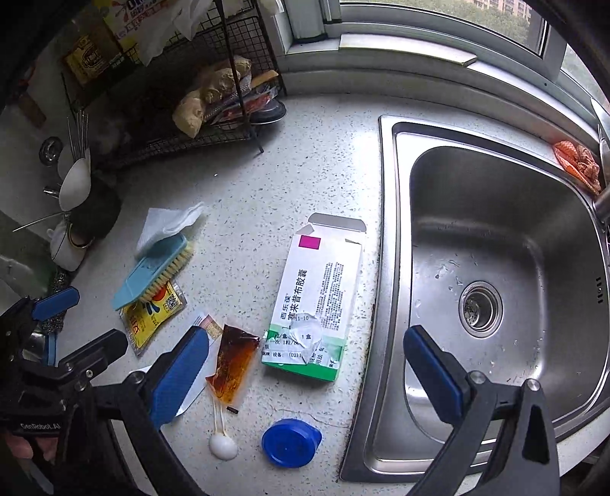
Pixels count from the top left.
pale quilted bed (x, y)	not in this picture
white spoon position in the image	column 223, row 445
depth of the surface at column 434, row 195	32 centimeters
farthest of the white-green medicine box and the surface at column 404, row 219	the surface at column 404, row 219
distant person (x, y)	not in this picture
the surface at column 451, row 285 z distance from camera	35 centimeters
